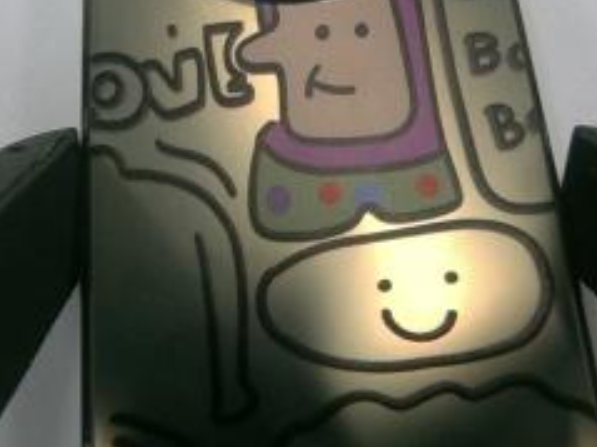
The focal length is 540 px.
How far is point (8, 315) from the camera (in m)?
0.07
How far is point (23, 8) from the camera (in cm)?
10.8
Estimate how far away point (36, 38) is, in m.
0.11
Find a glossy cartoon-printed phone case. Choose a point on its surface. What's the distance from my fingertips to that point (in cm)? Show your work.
Where the fingertips would meet: at (326, 208), depth: about 11.2 cm
Glossy cartoon-printed phone case: at (333, 323), depth: about 8.3 cm
Forward = object depth - fingertip depth = 8.3 - 11.2 = -2.9 cm
Right of the fingertips: about -0.1 cm
Down from the fingertips: about 1.5 cm
Total distance = sqrt(forward^2 + right^2 + down^2) = sqrt((-2.9)^2 + (-0.1)^2 + 1.5^2) = 3.3 cm
